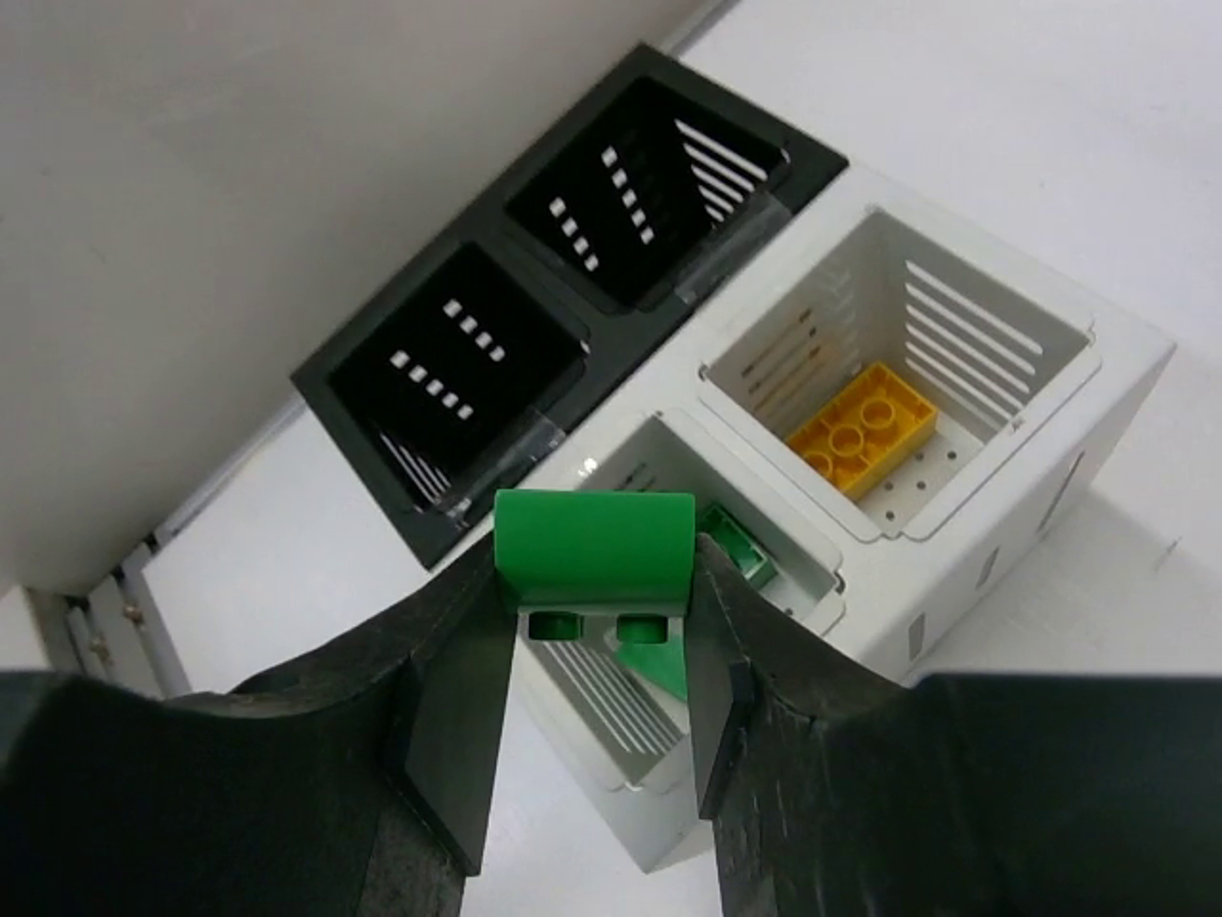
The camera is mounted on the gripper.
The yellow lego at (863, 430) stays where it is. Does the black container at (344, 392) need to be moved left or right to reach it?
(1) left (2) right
2
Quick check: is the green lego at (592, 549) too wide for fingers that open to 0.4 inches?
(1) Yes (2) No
1
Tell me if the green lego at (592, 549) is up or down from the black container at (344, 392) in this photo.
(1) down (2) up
1
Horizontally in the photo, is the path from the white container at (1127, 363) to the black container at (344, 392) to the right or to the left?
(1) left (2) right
1
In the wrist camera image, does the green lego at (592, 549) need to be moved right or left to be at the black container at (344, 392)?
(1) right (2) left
2
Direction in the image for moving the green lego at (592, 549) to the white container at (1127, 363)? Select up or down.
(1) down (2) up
2
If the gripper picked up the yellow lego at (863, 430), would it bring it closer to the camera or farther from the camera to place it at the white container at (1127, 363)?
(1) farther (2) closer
2
